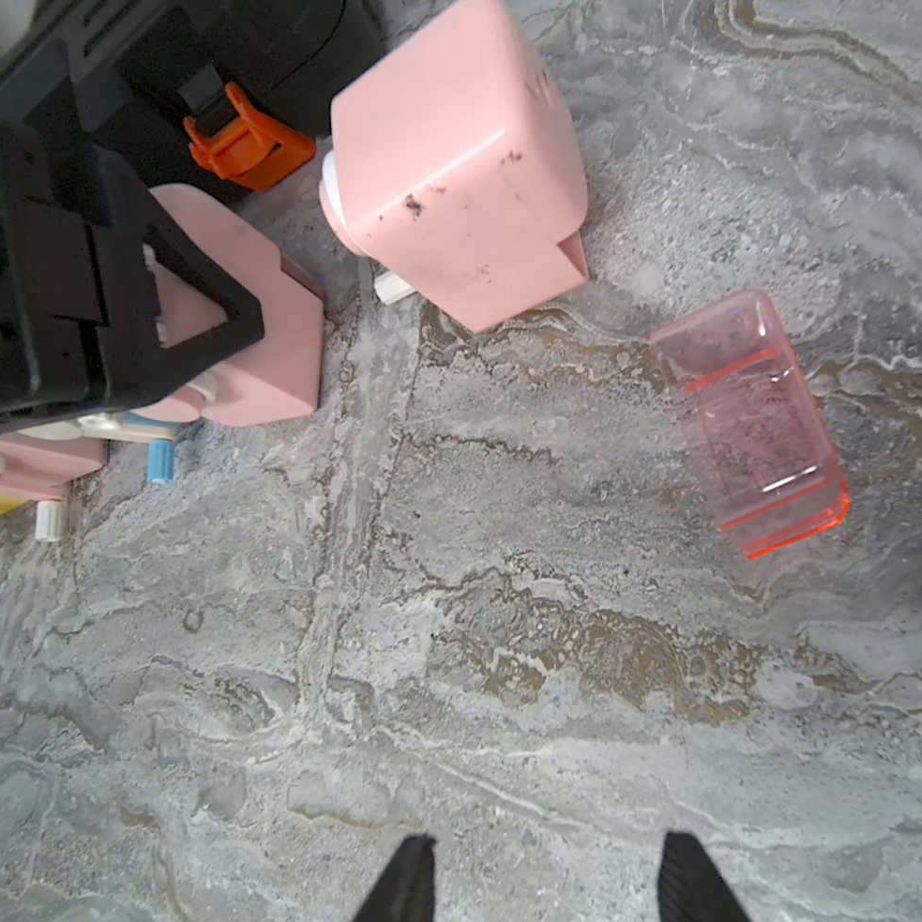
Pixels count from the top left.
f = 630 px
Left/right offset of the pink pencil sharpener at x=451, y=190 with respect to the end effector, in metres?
left: 0.030 metres
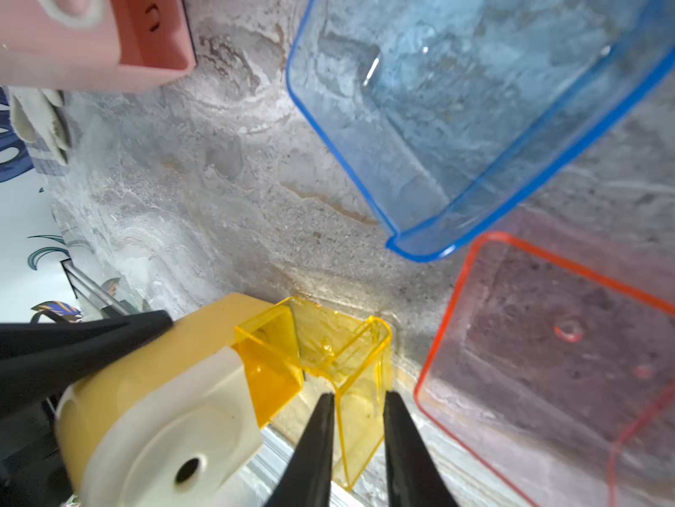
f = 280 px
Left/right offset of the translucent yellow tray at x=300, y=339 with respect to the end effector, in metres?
left: 0.030 metres
